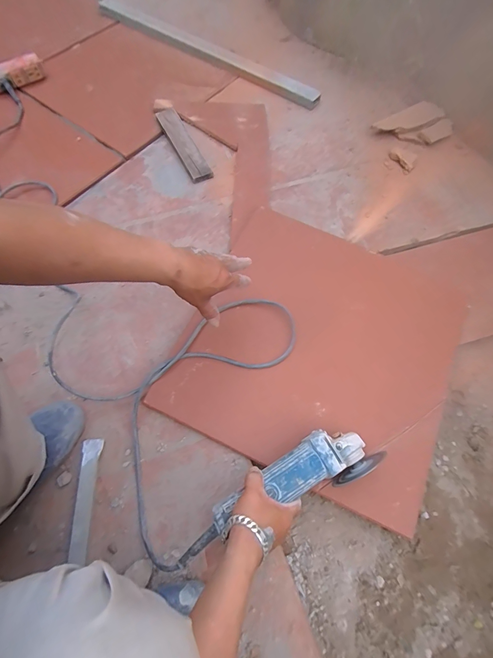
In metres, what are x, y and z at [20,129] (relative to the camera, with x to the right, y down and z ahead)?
(-0.607, -0.536, 0.882)

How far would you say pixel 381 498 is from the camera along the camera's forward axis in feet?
1.799

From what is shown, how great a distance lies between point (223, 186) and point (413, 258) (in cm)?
47.9

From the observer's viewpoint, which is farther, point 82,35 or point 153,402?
point 82,35

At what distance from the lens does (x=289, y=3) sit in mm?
1125

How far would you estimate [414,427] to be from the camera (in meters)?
0.577

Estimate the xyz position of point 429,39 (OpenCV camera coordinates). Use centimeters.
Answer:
(48.8, -77.0, 87.6)

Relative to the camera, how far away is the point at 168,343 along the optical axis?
649 millimetres

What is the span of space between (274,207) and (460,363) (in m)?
0.535

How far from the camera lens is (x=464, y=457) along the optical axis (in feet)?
2.004

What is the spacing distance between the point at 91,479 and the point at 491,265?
91.8cm

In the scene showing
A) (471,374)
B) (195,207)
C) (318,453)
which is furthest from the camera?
(195,207)

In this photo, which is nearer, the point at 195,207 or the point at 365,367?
the point at 365,367

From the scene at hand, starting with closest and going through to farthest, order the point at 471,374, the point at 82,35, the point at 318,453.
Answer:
the point at 318,453
the point at 471,374
the point at 82,35

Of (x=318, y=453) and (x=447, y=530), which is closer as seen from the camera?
(x=318, y=453)

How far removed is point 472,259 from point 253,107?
2.323ft

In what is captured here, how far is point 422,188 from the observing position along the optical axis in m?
0.840

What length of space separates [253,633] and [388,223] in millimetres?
824

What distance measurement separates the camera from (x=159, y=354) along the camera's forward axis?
0.639 m

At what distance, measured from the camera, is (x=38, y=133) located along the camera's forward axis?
87.3 centimetres

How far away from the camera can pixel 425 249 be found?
0.756 metres

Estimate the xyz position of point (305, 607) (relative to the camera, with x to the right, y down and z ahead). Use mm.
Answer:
(91, 429, 508)

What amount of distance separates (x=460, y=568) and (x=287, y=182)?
2.783 feet
